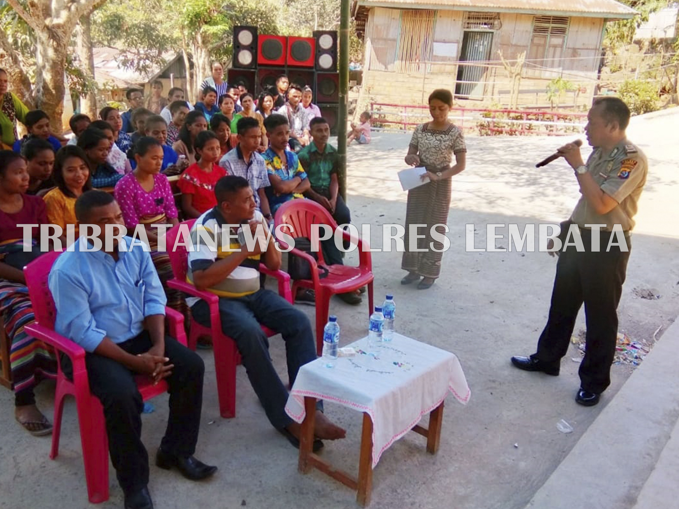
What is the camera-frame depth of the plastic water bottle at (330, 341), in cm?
289.6
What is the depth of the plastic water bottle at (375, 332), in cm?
309.8
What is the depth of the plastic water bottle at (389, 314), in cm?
339.1
